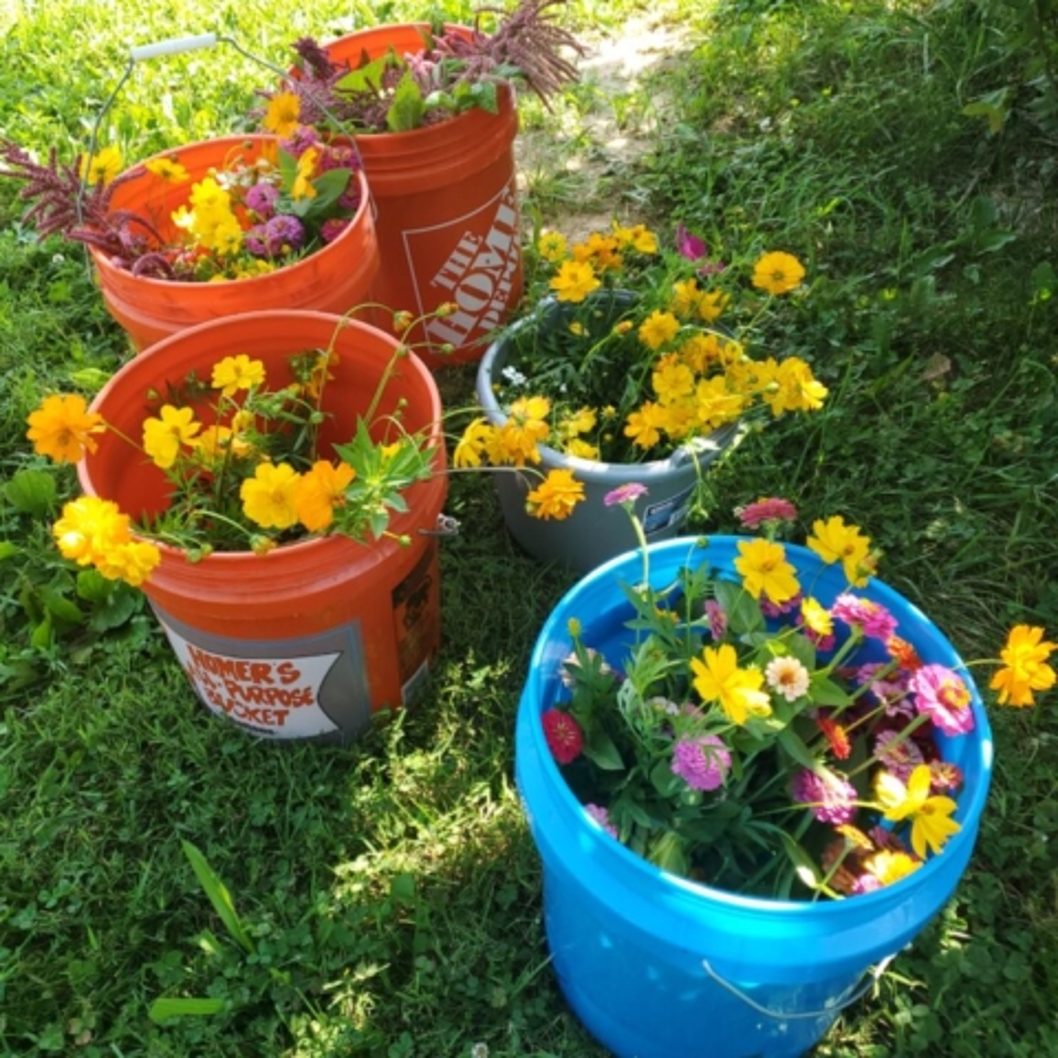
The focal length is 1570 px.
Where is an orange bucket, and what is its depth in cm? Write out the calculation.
Location: (307, 589)
Edge pixels: (236, 316), (333, 739)
Apparent size = √((333 − 236)² + (739 − 316)²) = 434 px
Physical size ≈ 35.7 cm
Depth = focal length × physical size / apparent size = 1570 × 35.7 / 434 = 129.1 cm
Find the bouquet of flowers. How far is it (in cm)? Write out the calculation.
Location: (642, 347)
Edge pixels: (492, 378), (801, 360)
Apparent size = √((801 − 492)² + (378 − 360)²) = 310 px
Physical size ≈ 28.8 cm
Depth = focal length × physical size / apparent size = 1570 × 28.8 / 310 = 145.9 cm
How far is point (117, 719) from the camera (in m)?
1.41
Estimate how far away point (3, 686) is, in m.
1.45
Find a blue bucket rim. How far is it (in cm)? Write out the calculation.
Location: (702, 889)
Edge pixels: (530, 660), (970, 840)
Apparent size = √((970 − 530)² + (840 − 660)²) = 475 px
Physical size ≈ 32.4 cm
Depth = focal length × physical size / apparent size = 1570 × 32.4 / 475 = 107.1 cm
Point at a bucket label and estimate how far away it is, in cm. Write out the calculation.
Location: (278, 679)
Edge pixels: (177, 657), (369, 697)
Apparent size = √((369 − 177)² + (697 − 657)²) = 196 px
Physical size ≈ 16.4 cm
Depth = focal length × physical size / apparent size = 1570 × 16.4 / 196 = 131.4 cm
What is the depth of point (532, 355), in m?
1.50
